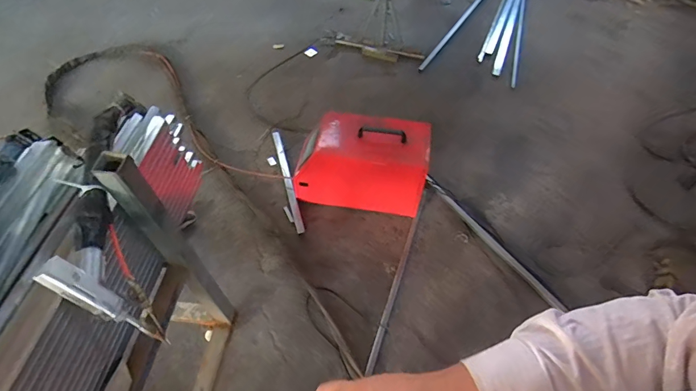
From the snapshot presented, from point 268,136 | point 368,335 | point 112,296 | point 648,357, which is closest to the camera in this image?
point 648,357

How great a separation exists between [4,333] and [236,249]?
3.391 feet

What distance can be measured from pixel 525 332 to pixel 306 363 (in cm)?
114.6

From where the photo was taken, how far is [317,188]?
1.763m

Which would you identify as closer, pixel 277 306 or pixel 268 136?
pixel 277 306

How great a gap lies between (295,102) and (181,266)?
4.971 ft

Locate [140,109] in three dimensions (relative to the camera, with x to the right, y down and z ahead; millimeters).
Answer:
(-495, -204, 926)

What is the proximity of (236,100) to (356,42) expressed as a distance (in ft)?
2.983

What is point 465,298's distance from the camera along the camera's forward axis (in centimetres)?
156.4

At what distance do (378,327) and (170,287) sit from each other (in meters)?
0.806

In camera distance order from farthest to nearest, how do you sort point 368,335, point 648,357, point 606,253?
point 606,253 > point 368,335 > point 648,357

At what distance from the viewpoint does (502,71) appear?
2.396 m

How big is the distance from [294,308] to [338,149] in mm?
671

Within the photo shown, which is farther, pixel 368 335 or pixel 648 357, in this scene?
pixel 368 335

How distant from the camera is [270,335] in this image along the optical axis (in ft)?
4.774

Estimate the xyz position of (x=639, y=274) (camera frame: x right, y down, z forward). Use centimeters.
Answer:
(126.2, 34.1, 167.9)

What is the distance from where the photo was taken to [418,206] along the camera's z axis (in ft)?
5.703

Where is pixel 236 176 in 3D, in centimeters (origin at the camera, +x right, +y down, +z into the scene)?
(-53.8, -9.2, 186.6)

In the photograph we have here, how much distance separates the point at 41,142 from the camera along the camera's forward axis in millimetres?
807

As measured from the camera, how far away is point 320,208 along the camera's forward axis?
177.8cm

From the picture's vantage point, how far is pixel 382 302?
1540 millimetres

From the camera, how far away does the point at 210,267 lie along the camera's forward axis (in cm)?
161.9

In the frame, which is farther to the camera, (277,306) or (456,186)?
(456,186)
